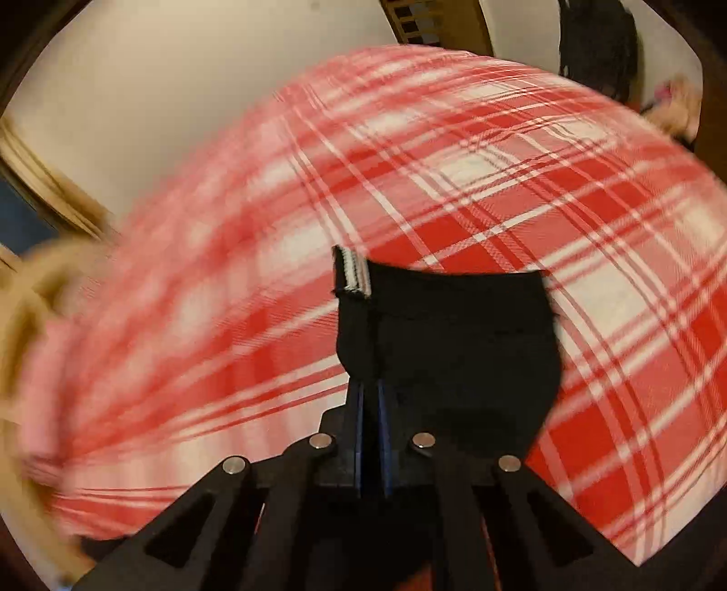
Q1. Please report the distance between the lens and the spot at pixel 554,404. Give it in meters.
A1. 0.129 m

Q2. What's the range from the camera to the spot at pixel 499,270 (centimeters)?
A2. 18.0 cm

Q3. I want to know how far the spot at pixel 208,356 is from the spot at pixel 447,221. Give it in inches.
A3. 10.3 in

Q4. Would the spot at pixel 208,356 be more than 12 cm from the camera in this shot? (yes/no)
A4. Yes

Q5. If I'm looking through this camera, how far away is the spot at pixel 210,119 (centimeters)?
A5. 121.8 cm

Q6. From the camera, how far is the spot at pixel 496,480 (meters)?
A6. 0.062 m

